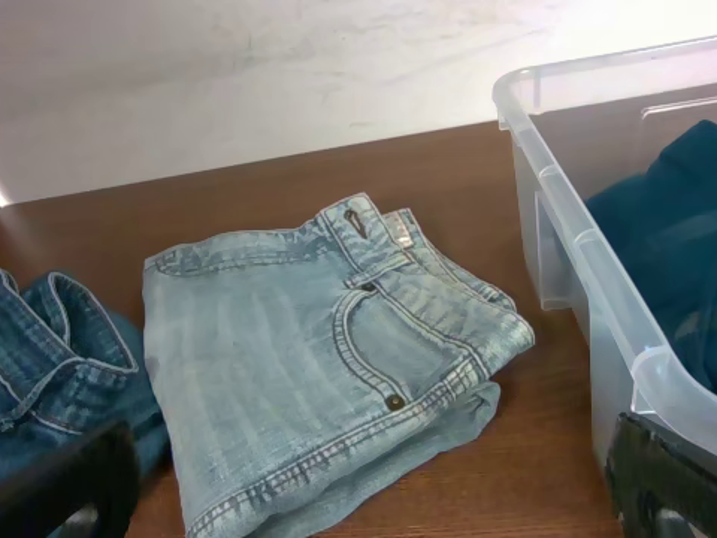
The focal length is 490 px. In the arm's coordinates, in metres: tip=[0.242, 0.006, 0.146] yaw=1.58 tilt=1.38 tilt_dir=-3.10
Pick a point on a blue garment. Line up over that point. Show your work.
Blue garment: pixel (23, 365)
Where the gripper would land: below the image
Gap right in the image ~ -0.243 m
Gap up in the image ~ 0.147 m
Image right, in the arm's axes = (cos(yaw), sin(yaw)) = (cos(1.58), sin(1.58)) = (-0.009, 1.000)
Image up, in the arm's axes = (-sin(yaw), cos(yaw)) = (-1.000, -0.009)
Move = gap right * image right + gap up * image up = -0.243 * (-0.009, 1.000) + 0.147 * (-1.000, -0.009) = (-0.145, -0.244) m
Goal = tip + move = (0.242, 0.006) + (-0.145, -0.244) = (0.097, -0.238) m
Length of the move = sqrt((-0.145)**2 + (-0.244)**2) = 0.284 m
Lined up already (within 0.02 m)? 0.284 >= 0.02, so no
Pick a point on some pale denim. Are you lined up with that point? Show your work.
Pale denim: pixel (327, 341)
Where the gripper would land: below the image
Gap right in the image ~ -0.054 m
Gap up in the image ~ 0.159 m
Image right, in the arm's axes = (cos(yaw), sin(yaw)) = (cos(1.58), sin(1.58)) = (-0.009, 1.000)
Image up, in the arm's axes = (-sin(yaw), cos(yaw)) = (-1.000, -0.009)
Move = gap right * image right + gap up * image up = -0.054 * (-0.009, 1.000) + 0.159 * (-1.000, -0.009) = (-0.159, -0.055) m
Goal = tip + move = (0.242, 0.006) + (-0.159, -0.055) = (0.083, -0.049) m
Length of the move = sqrt((-0.159)**2 + (-0.055)**2) = 0.168 m
Lined up (within 0.02 m)? 0.168 >= 0.02, so no
